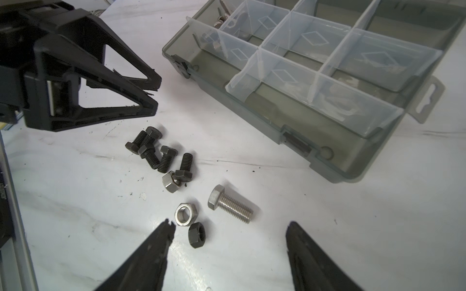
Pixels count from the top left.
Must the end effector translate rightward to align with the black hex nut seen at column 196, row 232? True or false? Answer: false
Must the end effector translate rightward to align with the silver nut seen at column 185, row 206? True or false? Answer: false
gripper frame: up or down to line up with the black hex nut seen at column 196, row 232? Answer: down
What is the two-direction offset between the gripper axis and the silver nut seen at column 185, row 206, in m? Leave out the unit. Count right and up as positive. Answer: -0.049, -0.071
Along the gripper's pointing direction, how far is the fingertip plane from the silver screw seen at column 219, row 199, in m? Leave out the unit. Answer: 0.072
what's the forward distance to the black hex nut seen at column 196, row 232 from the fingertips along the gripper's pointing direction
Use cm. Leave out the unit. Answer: 5.2
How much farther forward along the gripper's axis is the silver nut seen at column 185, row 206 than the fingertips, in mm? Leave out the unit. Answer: 80
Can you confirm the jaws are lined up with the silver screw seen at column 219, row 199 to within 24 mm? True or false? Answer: false
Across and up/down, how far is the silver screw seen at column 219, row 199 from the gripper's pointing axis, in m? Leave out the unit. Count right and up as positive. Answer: -0.007, -0.052
